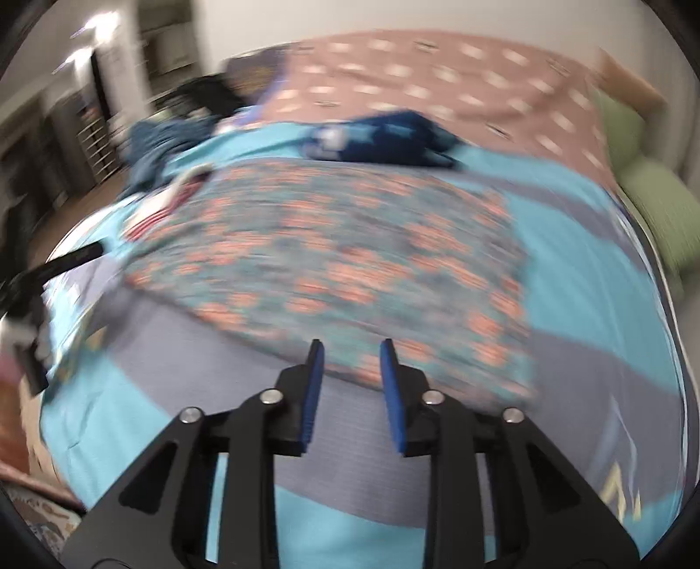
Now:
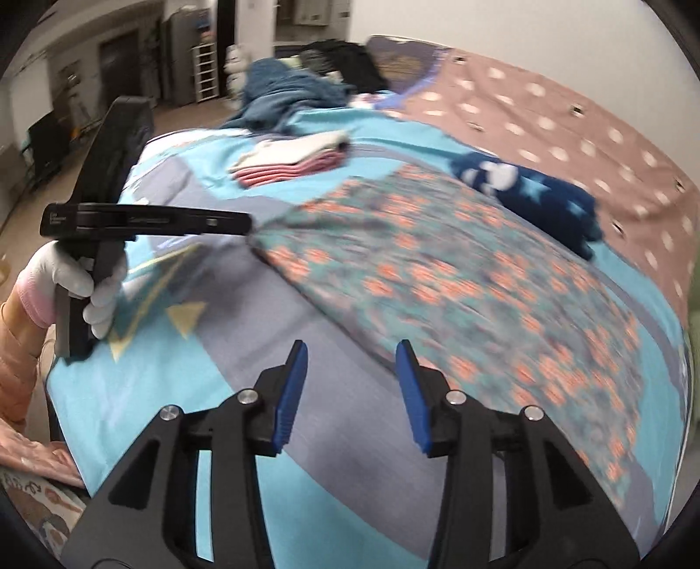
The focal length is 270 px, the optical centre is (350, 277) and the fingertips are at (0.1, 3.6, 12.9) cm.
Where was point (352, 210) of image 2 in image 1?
[180, 225]
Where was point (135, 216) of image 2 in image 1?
[40, 273]
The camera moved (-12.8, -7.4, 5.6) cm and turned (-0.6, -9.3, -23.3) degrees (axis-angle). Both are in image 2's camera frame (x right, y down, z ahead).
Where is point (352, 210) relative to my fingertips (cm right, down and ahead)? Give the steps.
Same point in image 1: (180, 225)
Lens distortion: too large to triangulate
Estimated depth ≈ 26.6 cm
Right of the camera = (x − centre x) × depth ÷ focal length = (352 − 350) × 26.6 ÷ 270 = 0.2 cm
Down from the camera = (y − centre y) × depth ÷ focal length = (210 − 277) × 26.6 ÷ 270 = -6.6 cm
Offset = (right, down, depth) − fingertips = (0.2, -6.6, 26.6) − (0.1, 3.6, 12.9) = (0.1, -10.2, 13.7) cm
Between the fingers? no
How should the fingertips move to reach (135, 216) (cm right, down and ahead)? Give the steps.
Same point in image 1: (40, 273)
Lens distortion: too large to triangulate
Estimated depth ≈ 12.2 cm
Right of the camera ≈ -13.1 cm
Down from the camera ≈ -3.7 cm
Offset = (right, down, depth) − fingertips = (-13.1, -3.7, 12.2) − (0.1, 3.6, 12.9) = (-13.2, -7.3, -0.7) cm
Between the fingers? no
